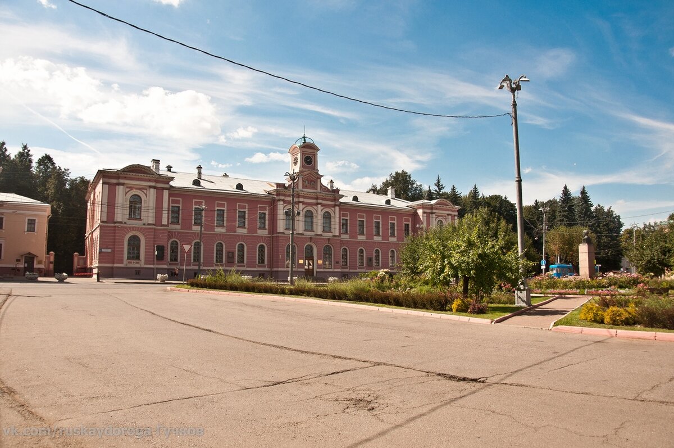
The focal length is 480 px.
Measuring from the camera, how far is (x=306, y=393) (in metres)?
5.99

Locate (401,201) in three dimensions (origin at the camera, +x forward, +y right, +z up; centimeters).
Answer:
(6900, 938, 325)

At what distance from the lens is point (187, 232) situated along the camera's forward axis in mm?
49719

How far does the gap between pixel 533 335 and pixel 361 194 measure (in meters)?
55.3

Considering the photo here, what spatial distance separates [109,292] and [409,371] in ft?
72.7

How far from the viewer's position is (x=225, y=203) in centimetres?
5241

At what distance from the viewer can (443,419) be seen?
5.05m

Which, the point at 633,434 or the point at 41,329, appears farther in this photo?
the point at 41,329

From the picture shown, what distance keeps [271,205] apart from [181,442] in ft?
166

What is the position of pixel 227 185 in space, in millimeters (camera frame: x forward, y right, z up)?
(55031, -12591, 4402)

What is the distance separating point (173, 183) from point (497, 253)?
41764mm

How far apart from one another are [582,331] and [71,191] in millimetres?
73500

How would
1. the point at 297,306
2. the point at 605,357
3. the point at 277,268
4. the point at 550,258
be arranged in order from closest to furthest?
the point at 605,357, the point at 297,306, the point at 277,268, the point at 550,258

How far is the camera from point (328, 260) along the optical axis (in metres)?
56.8

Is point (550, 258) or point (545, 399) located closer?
point (545, 399)

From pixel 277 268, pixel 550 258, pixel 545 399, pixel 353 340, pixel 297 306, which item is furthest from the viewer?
pixel 550 258

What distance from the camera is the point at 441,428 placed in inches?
187

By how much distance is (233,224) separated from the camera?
52.2 meters

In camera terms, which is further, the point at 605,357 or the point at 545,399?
the point at 605,357

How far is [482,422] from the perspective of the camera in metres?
4.93

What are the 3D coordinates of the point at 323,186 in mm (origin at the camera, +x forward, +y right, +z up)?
(57312, -1584, 4517)

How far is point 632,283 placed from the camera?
25.6 metres

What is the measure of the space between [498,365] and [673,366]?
2837 millimetres
